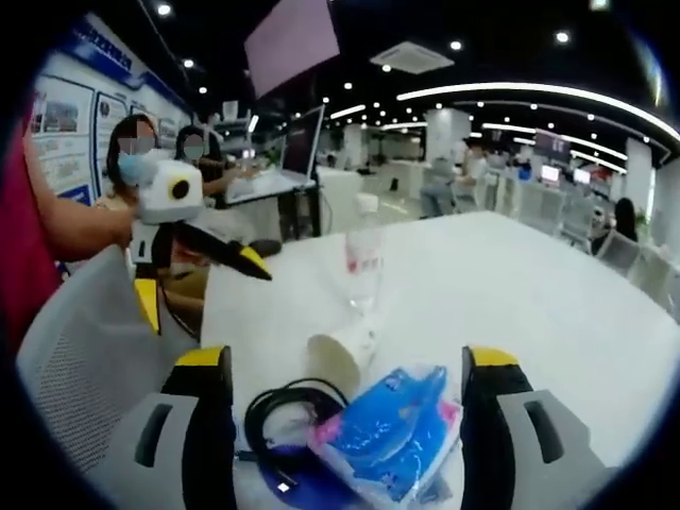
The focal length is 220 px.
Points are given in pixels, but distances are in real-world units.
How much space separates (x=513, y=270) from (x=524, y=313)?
18.0 centimetres

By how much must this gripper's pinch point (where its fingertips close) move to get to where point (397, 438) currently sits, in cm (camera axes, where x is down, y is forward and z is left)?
(8.4, -0.7, -2.8)

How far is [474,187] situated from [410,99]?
3475 millimetres

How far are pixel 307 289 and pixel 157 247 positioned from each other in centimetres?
27.4

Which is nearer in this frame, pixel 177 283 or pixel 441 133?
pixel 177 283

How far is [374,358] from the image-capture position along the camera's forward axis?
26.4 cm

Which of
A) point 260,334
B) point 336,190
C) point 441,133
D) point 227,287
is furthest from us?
point 441,133

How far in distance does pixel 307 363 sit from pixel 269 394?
68 mm

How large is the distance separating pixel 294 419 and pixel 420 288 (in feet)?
1.030

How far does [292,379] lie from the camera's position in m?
0.233

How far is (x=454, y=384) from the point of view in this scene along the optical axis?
0.696 feet

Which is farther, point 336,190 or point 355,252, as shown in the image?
point 336,190

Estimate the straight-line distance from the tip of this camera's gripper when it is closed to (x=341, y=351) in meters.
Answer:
0.093

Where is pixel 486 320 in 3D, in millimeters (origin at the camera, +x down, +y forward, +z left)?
(115, 308, -234)

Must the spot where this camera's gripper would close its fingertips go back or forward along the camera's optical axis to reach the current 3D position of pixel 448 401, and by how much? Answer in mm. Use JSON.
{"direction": "forward", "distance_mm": 44}

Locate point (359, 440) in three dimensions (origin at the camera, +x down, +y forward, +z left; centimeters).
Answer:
(14.4, 12.6, -1.1)

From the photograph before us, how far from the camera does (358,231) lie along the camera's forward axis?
316 millimetres

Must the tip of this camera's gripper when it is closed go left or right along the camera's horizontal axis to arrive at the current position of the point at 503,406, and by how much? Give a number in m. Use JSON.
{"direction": "right", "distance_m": 0.042}

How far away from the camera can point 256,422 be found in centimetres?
16.3

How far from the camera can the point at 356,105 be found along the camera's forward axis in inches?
177.27

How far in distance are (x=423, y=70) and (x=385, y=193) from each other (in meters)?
2.680

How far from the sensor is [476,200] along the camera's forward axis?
2441 millimetres

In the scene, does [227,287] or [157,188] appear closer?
[157,188]

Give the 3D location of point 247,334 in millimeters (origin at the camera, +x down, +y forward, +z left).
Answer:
(124, 298, 145)

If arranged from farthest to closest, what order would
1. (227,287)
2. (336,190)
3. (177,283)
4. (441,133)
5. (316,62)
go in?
(441,133), (336,190), (177,283), (316,62), (227,287)

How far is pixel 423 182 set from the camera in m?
3.953

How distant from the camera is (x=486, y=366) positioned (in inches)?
2.92
